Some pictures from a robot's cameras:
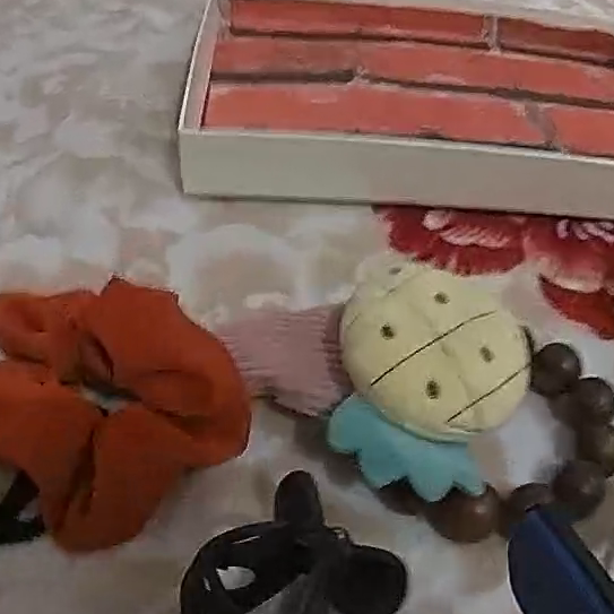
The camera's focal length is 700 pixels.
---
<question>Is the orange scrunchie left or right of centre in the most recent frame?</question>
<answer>Left.</answer>
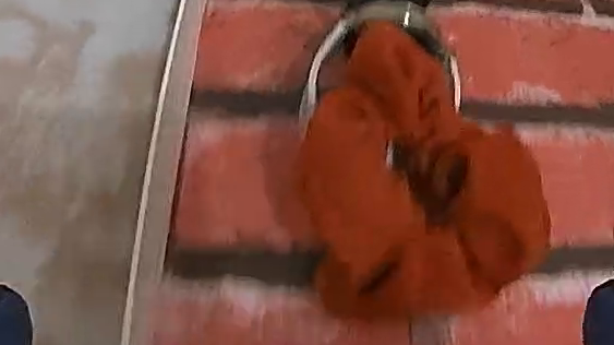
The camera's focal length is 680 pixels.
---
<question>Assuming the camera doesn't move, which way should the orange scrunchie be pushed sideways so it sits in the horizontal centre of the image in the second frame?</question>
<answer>Left.</answer>
